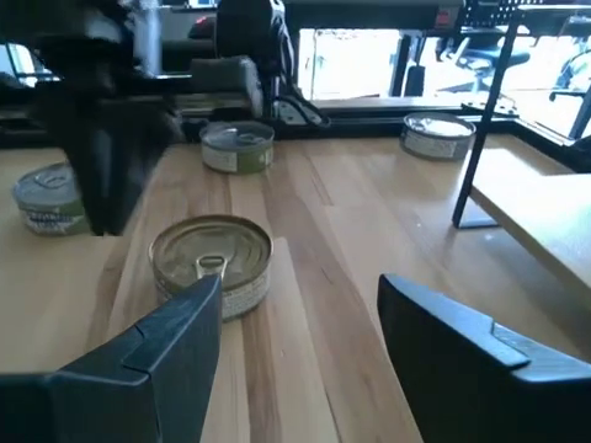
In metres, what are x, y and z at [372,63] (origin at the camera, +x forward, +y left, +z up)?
(2.904, -0.546, 1.134)

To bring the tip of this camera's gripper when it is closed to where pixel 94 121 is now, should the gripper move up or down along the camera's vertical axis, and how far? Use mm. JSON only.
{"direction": "up", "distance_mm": 76}

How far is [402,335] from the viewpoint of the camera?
0.093 m

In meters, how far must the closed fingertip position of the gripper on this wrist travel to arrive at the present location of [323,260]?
0.217

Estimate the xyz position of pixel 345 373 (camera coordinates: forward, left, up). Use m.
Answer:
(0.237, -0.029, -0.089)

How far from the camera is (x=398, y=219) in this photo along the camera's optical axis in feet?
1.255

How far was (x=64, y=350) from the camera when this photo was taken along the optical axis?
235 millimetres

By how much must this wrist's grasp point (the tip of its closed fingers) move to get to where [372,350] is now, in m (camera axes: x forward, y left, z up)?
(0.142, -0.044, -0.061)

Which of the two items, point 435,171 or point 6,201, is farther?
point 435,171

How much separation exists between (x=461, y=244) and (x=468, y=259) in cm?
2.0

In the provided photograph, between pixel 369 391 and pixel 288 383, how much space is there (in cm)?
4.6

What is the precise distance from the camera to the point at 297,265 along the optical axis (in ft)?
1.041

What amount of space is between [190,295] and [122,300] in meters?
0.213

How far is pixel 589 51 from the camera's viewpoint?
11.112 feet

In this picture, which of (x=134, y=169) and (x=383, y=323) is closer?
(x=383, y=323)

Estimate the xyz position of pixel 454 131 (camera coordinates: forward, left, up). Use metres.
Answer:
(0.499, -0.193, 0.110)

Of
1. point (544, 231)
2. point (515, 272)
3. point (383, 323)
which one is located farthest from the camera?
point (515, 272)

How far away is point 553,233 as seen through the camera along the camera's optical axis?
0.967ft

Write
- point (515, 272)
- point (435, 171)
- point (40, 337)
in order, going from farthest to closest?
1. point (435, 171)
2. point (515, 272)
3. point (40, 337)

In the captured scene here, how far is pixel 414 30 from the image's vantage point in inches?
34.32

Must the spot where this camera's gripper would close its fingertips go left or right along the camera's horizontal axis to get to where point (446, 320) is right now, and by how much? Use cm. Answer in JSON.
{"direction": "right", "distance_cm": 2.6}

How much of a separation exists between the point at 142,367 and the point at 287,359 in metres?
0.195

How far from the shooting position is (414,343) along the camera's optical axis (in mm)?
88

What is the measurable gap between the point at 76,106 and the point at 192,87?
70 mm

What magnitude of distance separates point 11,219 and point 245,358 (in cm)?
26.7

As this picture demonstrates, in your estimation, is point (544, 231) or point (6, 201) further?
point (6, 201)

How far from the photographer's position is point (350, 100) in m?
0.661
